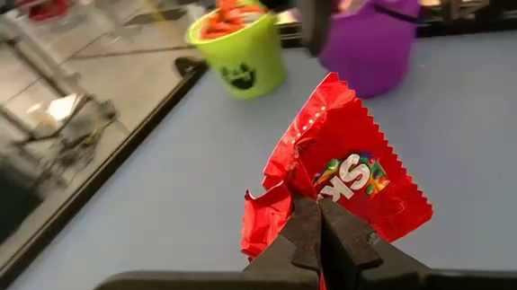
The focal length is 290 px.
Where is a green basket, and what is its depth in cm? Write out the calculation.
Position in the image: (243, 54)
Edges: (207, 58), (281, 47)
Apparent size = sqrt((281 - 207)^2 + (58 - 47)^2) = 75 px
True size ≈ 11.7 cm
Depth = focal length * true size / apparent size = 290 * 11.7 / 75 = 45.2 cm
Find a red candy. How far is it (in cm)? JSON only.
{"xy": [334, 162], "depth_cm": 13.0}
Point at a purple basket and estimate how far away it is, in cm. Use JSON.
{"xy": [364, 54], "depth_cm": 33.9}
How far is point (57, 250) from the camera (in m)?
0.387
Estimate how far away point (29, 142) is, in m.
2.472
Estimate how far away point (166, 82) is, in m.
2.776
